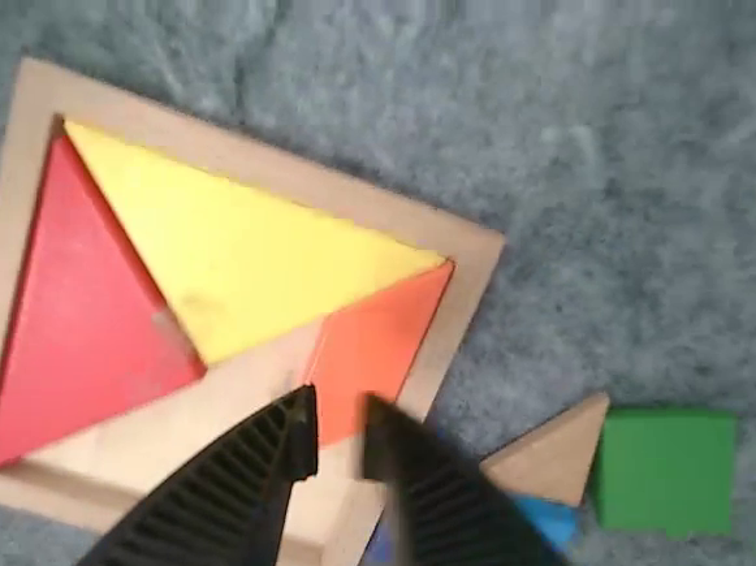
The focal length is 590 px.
10 mm wide hole, the smaller orange triangle at column 372, row 345 pass or not
Return a boolean. -> False
What distance is there between the large yellow triangle at column 238, row 268 and the green square at column 664, row 469? Tell me briefly. -> Approximately 131 mm.
depth from camera for the large red triangle at column 68, row 312
Tell me briefly. -> 154 mm, roughly.
